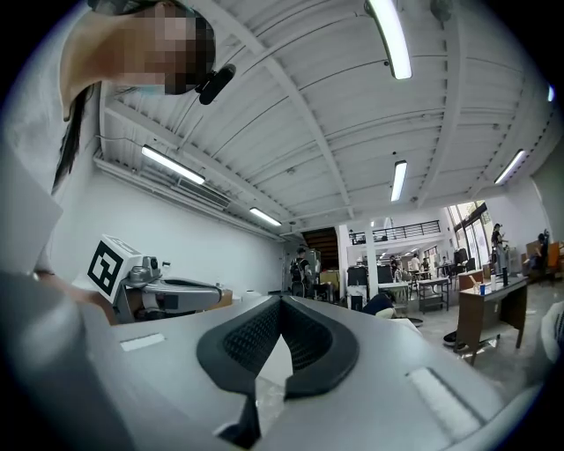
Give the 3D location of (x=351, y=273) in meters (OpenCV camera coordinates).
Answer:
(1.967, 1.326, 3.458)

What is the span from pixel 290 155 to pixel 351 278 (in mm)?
3494

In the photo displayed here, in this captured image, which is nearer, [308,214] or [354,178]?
[354,178]

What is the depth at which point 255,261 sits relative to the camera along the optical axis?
15.033ft

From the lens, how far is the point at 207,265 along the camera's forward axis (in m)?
3.17

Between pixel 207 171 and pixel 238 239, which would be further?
pixel 238 239

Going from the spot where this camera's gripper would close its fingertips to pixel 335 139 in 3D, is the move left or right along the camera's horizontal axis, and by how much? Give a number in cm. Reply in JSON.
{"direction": "right", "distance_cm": 75.7}

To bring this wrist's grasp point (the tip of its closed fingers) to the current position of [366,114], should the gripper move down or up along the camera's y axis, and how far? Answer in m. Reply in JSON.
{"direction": "up", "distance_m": 1.431}

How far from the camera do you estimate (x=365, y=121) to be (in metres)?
1.28

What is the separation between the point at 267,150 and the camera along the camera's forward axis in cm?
187.6

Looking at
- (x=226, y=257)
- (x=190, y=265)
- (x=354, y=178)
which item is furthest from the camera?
(x=226, y=257)

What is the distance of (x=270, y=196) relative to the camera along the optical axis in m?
3.12

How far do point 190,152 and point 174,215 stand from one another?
5.777ft

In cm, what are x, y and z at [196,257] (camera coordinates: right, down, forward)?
(-213.1, 76.5, 297.4)

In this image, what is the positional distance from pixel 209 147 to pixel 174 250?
2.35 metres

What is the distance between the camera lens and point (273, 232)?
521.0 cm

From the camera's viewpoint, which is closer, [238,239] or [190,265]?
[190,265]

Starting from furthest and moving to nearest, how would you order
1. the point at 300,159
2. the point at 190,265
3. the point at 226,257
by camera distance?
the point at 226,257 → the point at 190,265 → the point at 300,159

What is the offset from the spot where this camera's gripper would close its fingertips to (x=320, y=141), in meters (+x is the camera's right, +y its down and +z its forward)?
(0.503, -1.170, 1.425)

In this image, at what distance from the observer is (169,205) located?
2.58 m

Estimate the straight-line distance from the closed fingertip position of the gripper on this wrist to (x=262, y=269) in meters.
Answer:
4.96

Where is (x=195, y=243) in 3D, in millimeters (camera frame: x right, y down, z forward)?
(-2185, 414, 3004)

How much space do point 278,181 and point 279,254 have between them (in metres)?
3.80

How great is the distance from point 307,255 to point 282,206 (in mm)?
1879

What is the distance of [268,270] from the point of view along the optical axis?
5.02 metres

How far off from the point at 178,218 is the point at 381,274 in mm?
5335

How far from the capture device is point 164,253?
7.713 feet
